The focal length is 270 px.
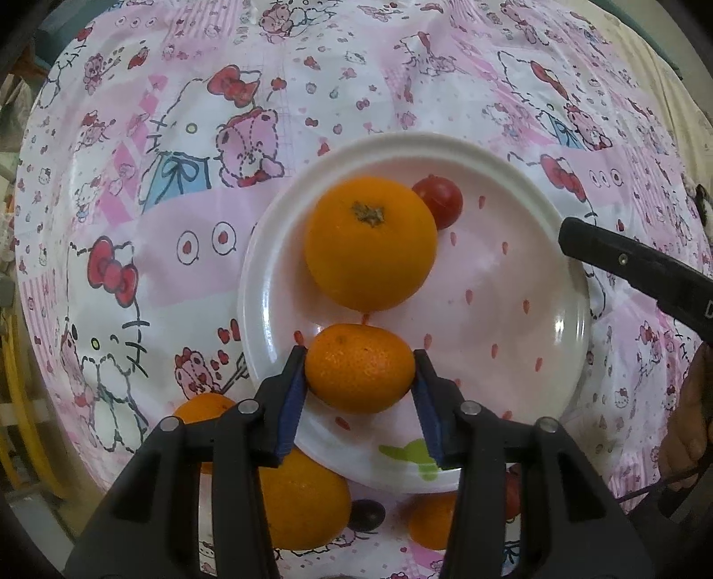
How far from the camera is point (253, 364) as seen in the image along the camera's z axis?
0.12 metres

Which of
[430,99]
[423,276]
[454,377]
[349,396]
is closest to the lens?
[349,396]

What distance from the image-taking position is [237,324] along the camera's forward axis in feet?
0.43

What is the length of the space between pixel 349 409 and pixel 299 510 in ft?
0.18

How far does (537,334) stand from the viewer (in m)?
0.14

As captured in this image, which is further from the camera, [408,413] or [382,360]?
[408,413]

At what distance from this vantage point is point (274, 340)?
0.409ft

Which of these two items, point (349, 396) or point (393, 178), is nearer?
point (349, 396)

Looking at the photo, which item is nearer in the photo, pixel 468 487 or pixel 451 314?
pixel 468 487

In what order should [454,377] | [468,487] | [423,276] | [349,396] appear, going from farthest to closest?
1. [454,377]
2. [423,276]
3. [349,396]
4. [468,487]

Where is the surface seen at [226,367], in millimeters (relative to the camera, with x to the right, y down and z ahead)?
(-71, 44, 130)

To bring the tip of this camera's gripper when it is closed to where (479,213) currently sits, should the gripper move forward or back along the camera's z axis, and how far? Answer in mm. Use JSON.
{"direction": "forward", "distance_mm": 31}

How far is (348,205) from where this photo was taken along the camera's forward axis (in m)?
0.11

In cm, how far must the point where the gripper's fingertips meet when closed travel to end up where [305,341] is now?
2.8

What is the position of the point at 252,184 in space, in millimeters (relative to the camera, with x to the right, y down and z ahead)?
(-61, -59, 144)

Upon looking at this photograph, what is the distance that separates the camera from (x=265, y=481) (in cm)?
9.0

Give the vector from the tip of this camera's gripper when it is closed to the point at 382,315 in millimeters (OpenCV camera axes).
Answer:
(13, -19, 19)

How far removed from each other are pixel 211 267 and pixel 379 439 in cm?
12.5

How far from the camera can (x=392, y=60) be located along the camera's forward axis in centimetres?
16.1

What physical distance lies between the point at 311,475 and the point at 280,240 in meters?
0.11

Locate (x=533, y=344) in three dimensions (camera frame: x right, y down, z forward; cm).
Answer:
(11.0, 3.7, 14.4)

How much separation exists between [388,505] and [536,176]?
246 millimetres

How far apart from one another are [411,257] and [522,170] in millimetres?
132

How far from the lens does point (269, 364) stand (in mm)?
119

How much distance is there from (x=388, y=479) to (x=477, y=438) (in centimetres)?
7.0

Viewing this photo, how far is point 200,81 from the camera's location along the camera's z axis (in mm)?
151

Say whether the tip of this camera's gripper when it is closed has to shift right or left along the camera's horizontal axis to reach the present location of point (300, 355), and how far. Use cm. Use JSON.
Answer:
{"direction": "left", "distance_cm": 2.3}
